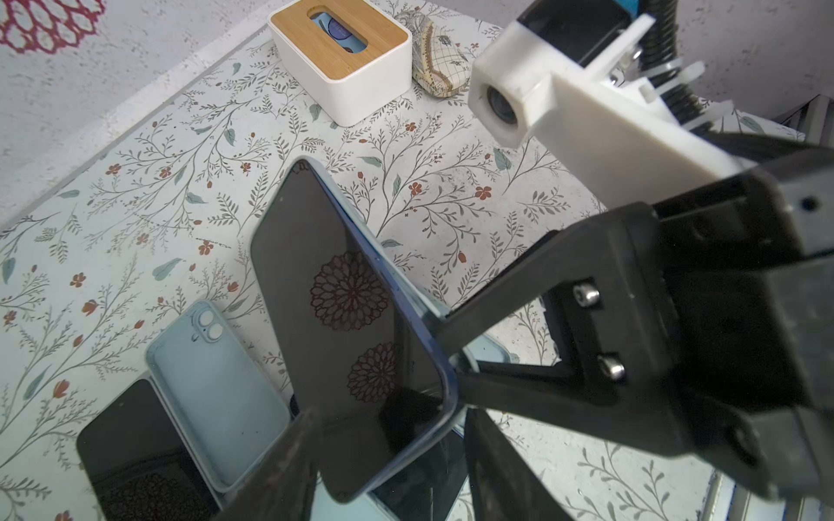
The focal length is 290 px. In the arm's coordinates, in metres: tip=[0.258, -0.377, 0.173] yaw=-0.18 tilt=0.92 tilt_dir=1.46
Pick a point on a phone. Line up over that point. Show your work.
Phone: pixel (369, 370)
Spot straight below the gripper: (394, 424)
Error right in the image ≈ -0.010 m
Error up in the image ≈ 0.018 m
Image right, in the arm's axes = (cos(yaw), sin(yaw)) = (cos(-0.18), sin(-0.18)) = (0.984, -0.179)
Image up, in the arm's axes = (-sin(yaw), cos(yaw)) = (0.179, 0.984)
Move = error right × image right + error up × image up = -0.010 × (0.984, -0.179) + 0.018 × (0.179, 0.984) = (-0.007, 0.020) m
New position = tip + move = (0.258, -0.377) + (-0.007, 0.020) = (0.251, -0.357) m
Distance to move = √((-0.007)² + 0.020²) = 0.021 m
Lined up already (within 0.02 m)? 0.021 ≥ 0.02, so no
